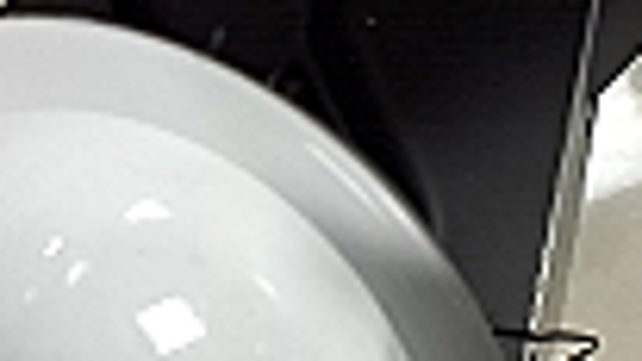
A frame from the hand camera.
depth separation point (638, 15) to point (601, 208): 0.28 meters
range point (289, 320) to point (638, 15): 0.38 meters
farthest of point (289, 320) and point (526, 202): point (526, 202)
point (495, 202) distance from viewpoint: 0.40 meters
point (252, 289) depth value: 0.16 meters
